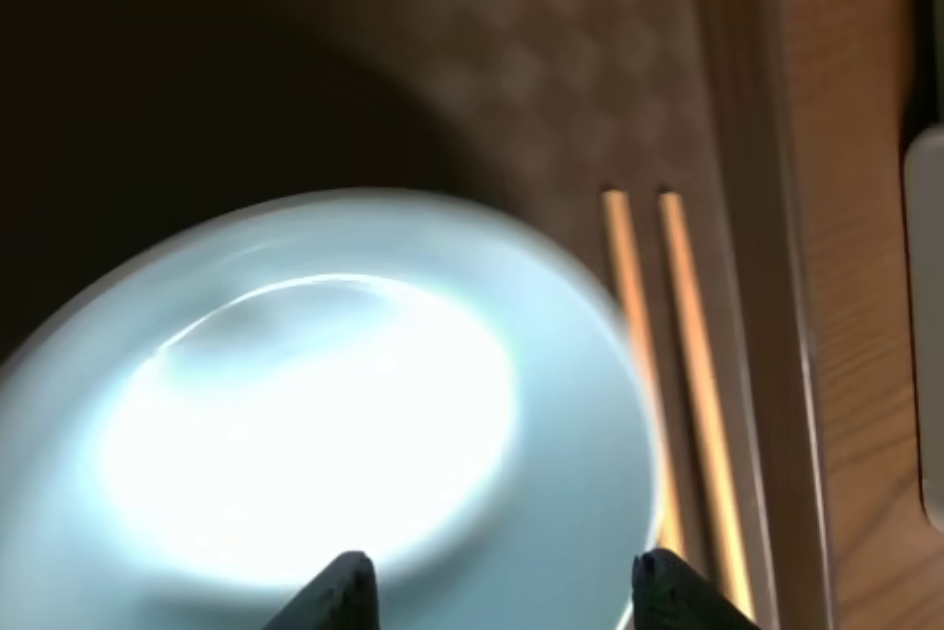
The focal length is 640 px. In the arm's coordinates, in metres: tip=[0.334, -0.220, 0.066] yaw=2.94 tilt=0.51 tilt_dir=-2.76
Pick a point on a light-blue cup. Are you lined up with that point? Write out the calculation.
Light-blue cup: pixel (336, 382)
Where the gripper would land: (384, 450)
Error right in the picture ≈ -0.011 m
Error up in the picture ≈ 0.018 m
Picture right, in the arm's axes = (cos(yaw), sin(yaw)) = (cos(2.94), sin(2.94)) = (-0.980, 0.200)
Picture up, in the arm's axes = (-sin(yaw), cos(yaw)) = (-0.200, -0.980)
Move = error right × picture right + error up × picture up = -0.011 × (-0.980, 0.200) + 0.018 × (-0.200, -0.980) = (0.007, -0.020) m
Target = tip + move = (0.334, -0.220) + (0.007, -0.020) = (0.341, -0.240) m
Distance to move = √(0.007² + (-0.020)²) = 0.021 m
Lined up (within 0.02 m)? 0.021 ≥ 0.02, so no
